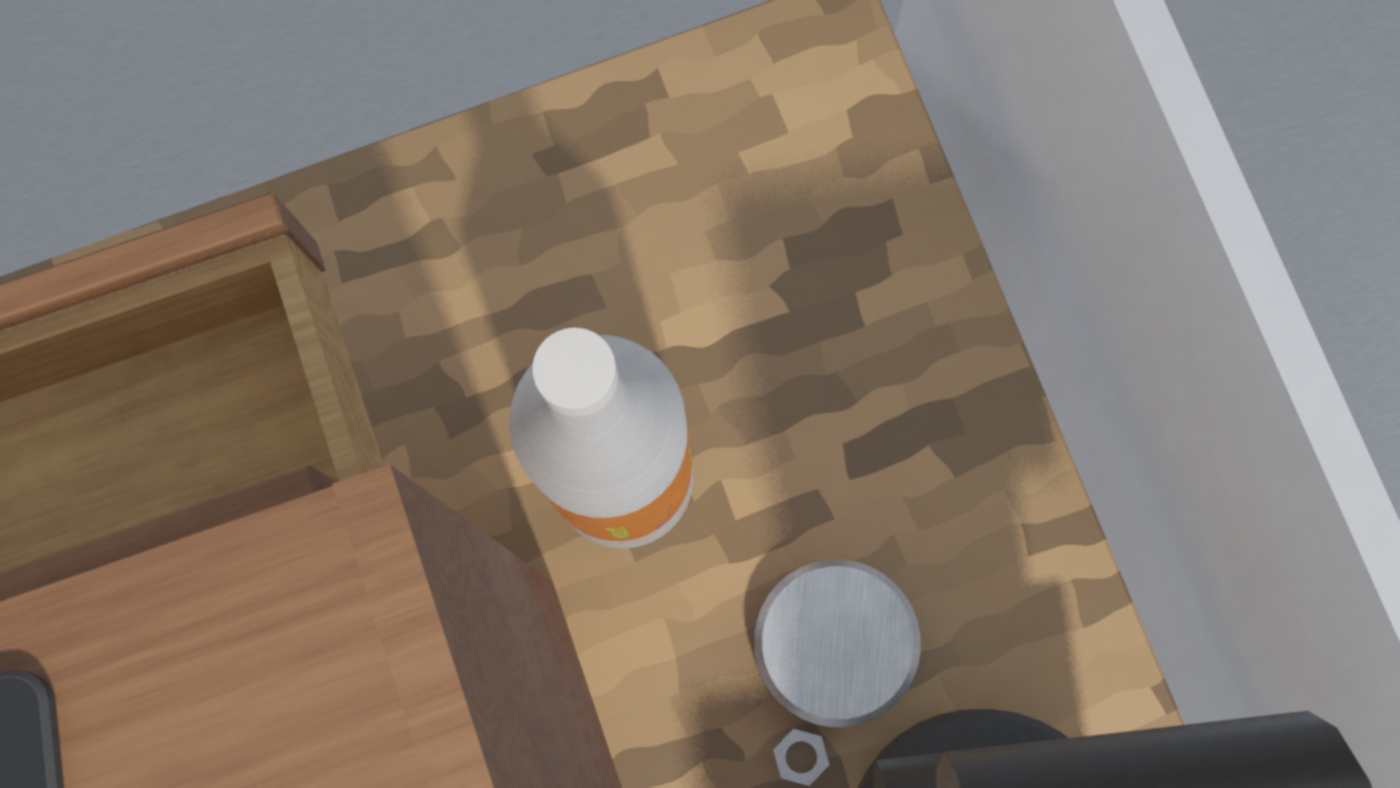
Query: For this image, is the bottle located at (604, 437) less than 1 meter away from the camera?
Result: Yes.
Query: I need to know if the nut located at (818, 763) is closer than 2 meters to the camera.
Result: Yes.
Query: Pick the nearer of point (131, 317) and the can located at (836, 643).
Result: point (131, 317)
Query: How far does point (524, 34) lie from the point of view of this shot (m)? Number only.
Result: 1.612
